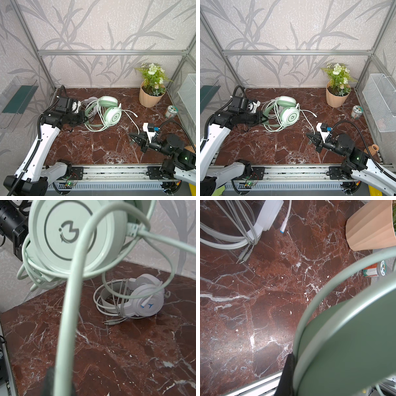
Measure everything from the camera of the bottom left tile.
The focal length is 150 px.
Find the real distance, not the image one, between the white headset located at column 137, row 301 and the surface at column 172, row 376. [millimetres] 183
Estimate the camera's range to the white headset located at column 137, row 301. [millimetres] 494
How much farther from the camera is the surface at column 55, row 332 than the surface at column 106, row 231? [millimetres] 382
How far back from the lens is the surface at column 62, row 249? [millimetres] 145
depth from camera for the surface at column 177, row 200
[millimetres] 644
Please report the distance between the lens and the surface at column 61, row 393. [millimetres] 70
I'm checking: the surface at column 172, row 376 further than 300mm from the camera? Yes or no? Yes.
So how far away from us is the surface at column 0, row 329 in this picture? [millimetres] 543
